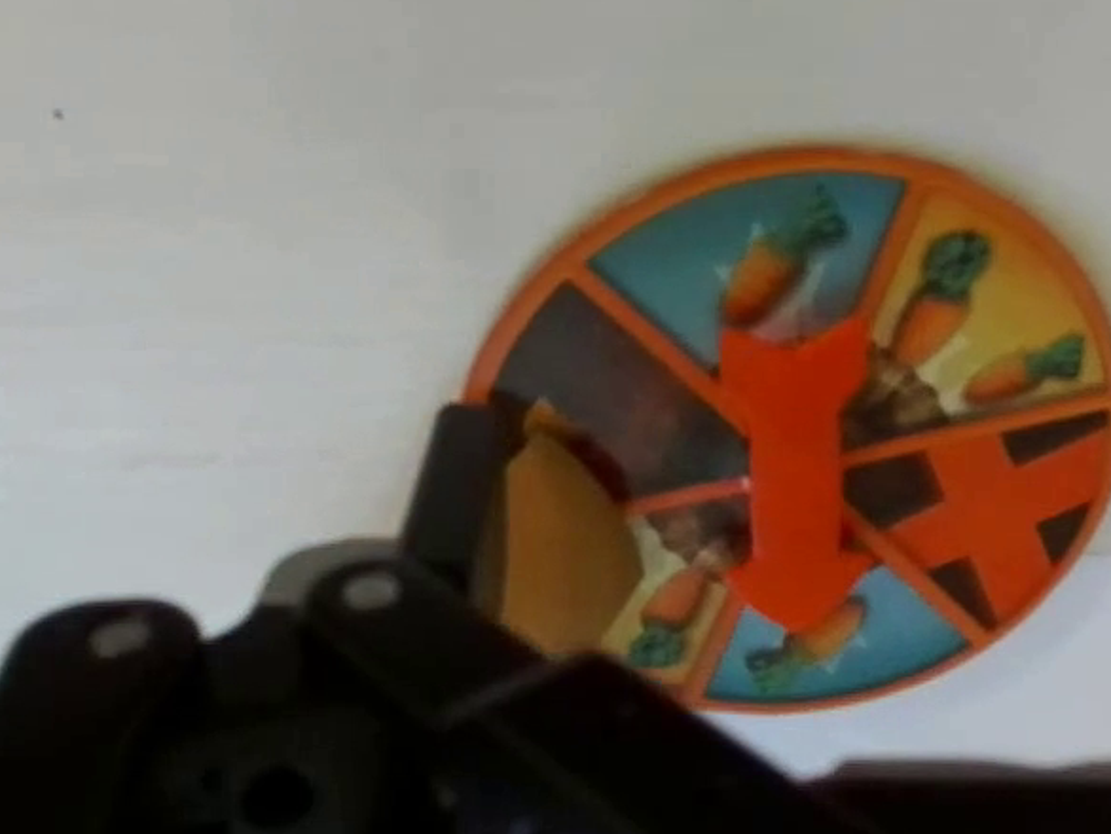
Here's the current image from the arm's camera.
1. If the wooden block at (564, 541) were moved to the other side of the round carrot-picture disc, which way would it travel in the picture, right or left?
right
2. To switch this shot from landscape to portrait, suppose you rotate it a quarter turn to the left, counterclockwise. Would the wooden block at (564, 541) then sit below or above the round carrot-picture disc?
below
